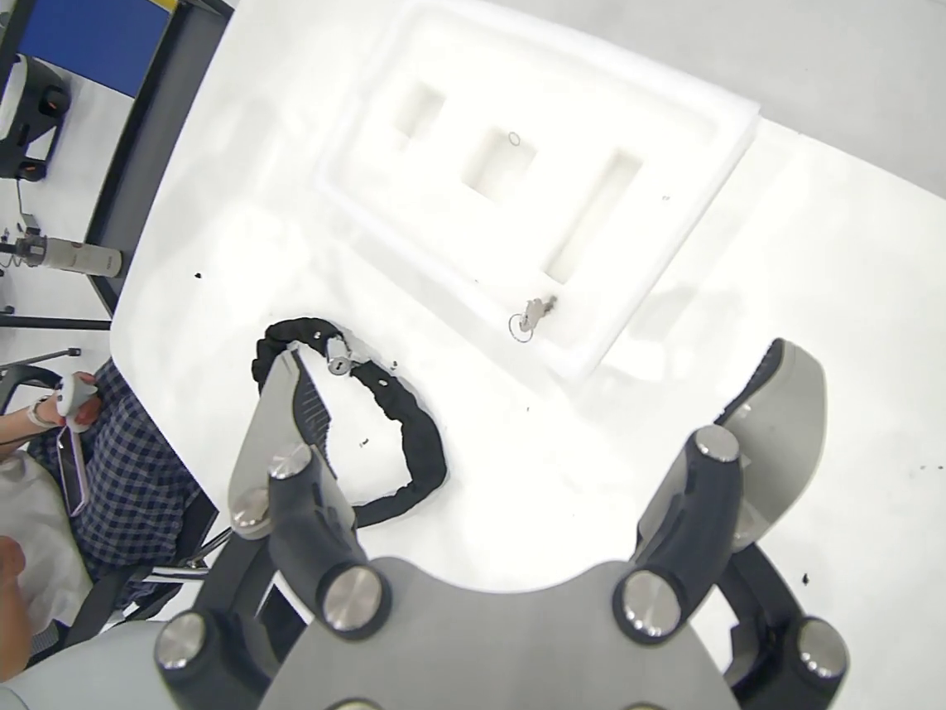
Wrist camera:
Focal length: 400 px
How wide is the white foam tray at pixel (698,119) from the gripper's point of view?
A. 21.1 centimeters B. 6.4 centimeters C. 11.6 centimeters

A

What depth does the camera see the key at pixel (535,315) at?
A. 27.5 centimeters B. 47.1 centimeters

A

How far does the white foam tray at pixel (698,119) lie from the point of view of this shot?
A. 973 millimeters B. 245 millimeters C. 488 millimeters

B

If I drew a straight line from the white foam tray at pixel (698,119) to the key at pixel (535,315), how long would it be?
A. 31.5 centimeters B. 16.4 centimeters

B

